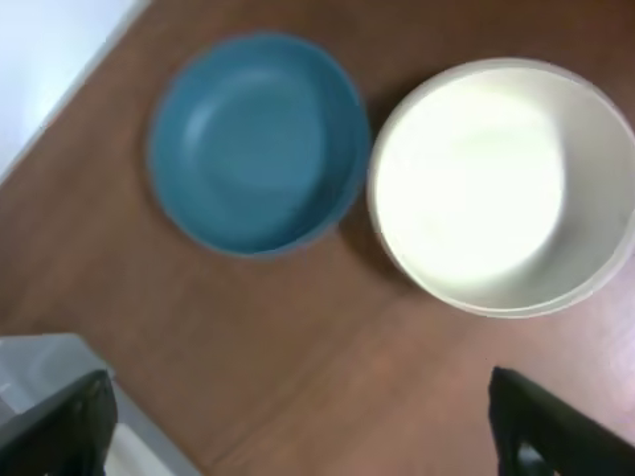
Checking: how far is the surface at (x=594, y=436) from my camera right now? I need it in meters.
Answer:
about 0.07 meters
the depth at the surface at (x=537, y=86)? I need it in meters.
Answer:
about 0.37 meters
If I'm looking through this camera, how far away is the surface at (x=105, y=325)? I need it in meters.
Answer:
about 0.45 meters
